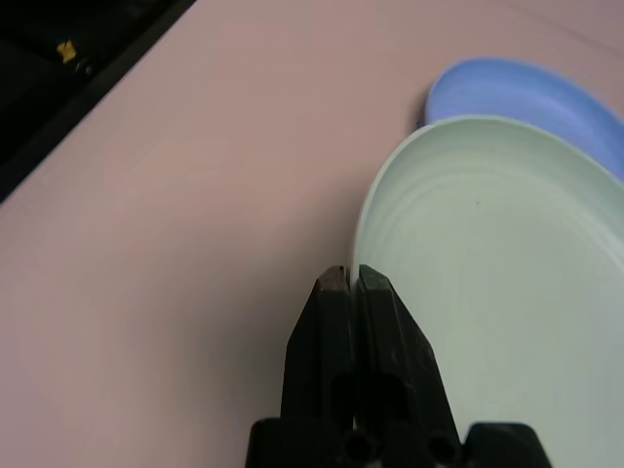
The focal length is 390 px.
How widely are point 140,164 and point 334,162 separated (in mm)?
132

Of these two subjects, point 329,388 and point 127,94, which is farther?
point 127,94

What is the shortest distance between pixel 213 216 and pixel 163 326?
73 mm

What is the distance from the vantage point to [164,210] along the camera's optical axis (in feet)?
0.782

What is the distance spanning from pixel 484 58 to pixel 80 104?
1.037 feet

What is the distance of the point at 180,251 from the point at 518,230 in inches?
7.19

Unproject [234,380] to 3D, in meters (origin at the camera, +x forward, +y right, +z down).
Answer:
(0.206, -0.044, 0.078)

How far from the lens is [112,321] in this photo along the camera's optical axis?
0.677ft

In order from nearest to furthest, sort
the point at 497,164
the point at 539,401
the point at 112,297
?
the point at 539,401
the point at 497,164
the point at 112,297

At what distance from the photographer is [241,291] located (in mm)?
227

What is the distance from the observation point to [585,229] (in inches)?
6.98

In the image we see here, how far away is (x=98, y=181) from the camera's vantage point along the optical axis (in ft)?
0.780

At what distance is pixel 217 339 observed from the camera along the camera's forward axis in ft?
0.700

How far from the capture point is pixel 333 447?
5.8 centimetres

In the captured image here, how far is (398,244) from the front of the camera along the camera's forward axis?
15.1 cm

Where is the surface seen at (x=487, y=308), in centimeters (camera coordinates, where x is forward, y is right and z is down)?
(15.7, 7.1, 2.9)

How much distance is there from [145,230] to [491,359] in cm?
19.8

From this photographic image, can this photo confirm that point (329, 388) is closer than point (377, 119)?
Yes

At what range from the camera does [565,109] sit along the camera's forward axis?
0.322 metres

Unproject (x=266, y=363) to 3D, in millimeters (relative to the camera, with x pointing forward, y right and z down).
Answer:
(213, -28, 71)

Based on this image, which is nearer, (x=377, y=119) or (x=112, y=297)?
(x=112, y=297)

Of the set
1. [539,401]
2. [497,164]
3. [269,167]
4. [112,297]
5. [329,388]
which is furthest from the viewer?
[269,167]

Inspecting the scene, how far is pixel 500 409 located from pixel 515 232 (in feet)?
0.248
